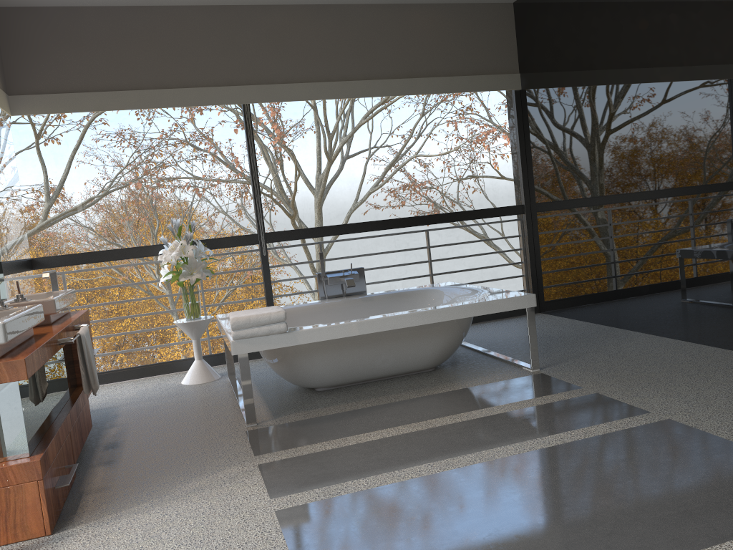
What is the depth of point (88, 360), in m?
3.395
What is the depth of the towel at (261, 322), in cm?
372.9
